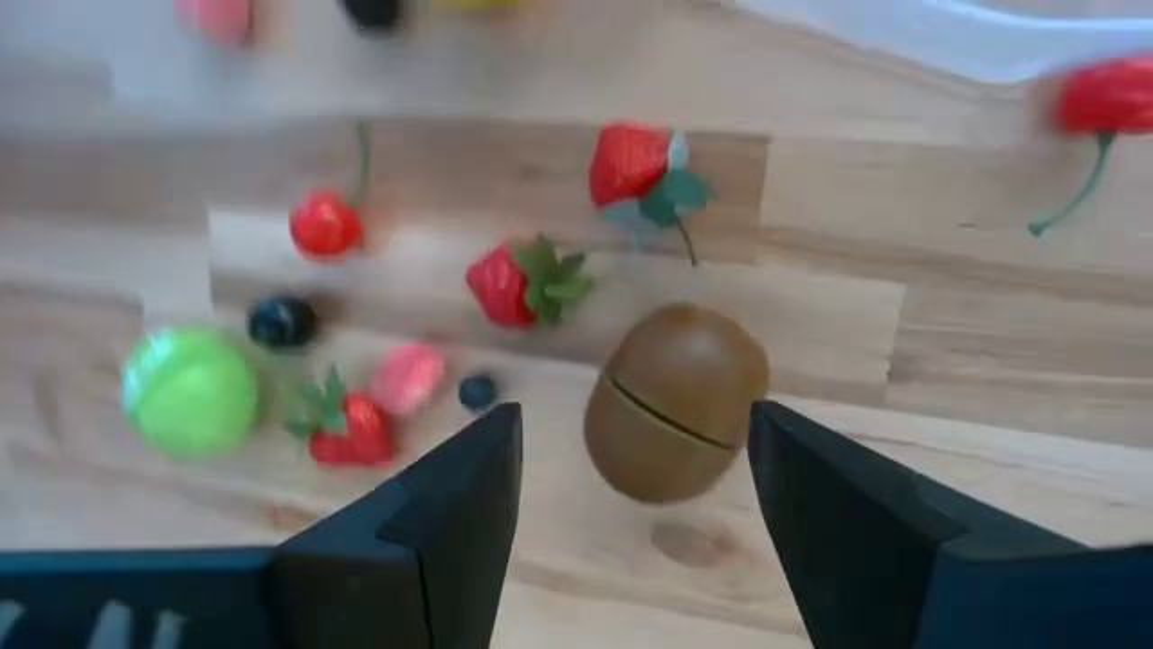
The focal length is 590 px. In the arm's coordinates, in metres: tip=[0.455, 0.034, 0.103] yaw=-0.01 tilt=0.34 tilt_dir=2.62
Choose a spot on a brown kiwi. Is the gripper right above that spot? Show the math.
Brown kiwi: pixel (676, 424)
Where the gripper would land: (692, 345)
Offset right in the picture: about -0.003 m
Offset up in the picture: about -0.023 m
Picture right, in the arm's axes = (cos(yaw), sin(yaw)) = (cos(-0.01), sin(-0.01)) = (1.000, -0.010)
Picture up, in the arm's axes = (-sin(yaw), cos(yaw)) = (0.010, 1.000)
Move = offset right * picture right + offset up * picture up = -0.003 * (1.000, -0.010) + (-0.023) * (0.010, 1.000) = (-0.003, -0.023) m
New position = tip + move = (0.455, 0.034) + (-0.003, -0.023) = (0.452, 0.011) m
Distance to move = sqrt((-0.003)^2 + (-0.023)^2) = 0.023 m
Lined up (within 0.02 m)? 0.023 >= 0.02, so no
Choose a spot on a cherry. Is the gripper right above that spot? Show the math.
Cherry: pixel (325, 224)
Where the gripper would land: (692, 345)
Offset right in the picture: about -0.138 m
Offset up in the picture: about 0.033 m
Picture right, in the arm's axes = (cos(yaw), sin(yaw)) = (cos(-0.01), sin(-0.01)) = (1.000, -0.010)
Picture up, in the arm's axes = (-sin(yaw), cos(yaw)) = (0.010, 1.000)
Move = offset right * picture right + offset up * picture up = -0.138 * (1.000, -0.010) + 0.033 * (0.010, 1.000) = (-0.138, 0.034) m
New position = tip + move = (0.455, 0.034) + (-0.138, 0.034) = (0.317, 0.068) m
Distance to move = sqrt((-0.138)^2 + 0.034^2) = 0.142 m
Lined up (within 0.02 m)? 0.142 >= 0.02, so no
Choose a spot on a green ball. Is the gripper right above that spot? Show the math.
Green ball: pixel (186, 390)
Where the gripper would land: (692, 345)
Offset right in the picture: about -0.193 m
Offset up in the picture: about -0.031 m
Picture right, in the arm's axes = (cos(yaw), sin(yaw)) = (cos(-0.01), sin(-0.01)) = (1.000, -0.010)
Picture up, in the arm's axes = (-sin(yaw), cos(yaw)) = (0.010, 1.000)
Move = offset right * picture right + offset up * picture up = -0.193 * (1.000, -0.010) + (-0.031) * (0.010, 1.000) = (-0.193, -0.029) m
New position = tip + move = (0.455, 0.034) + (-0.193, -0.029) = (0.262, 0.005) m
Distance to move = sqrt((-0.193)^2 + (-0.029)^2) = 0.195 m
Lined up (within 0.02 m)? 0.195 >= 0.02, so no
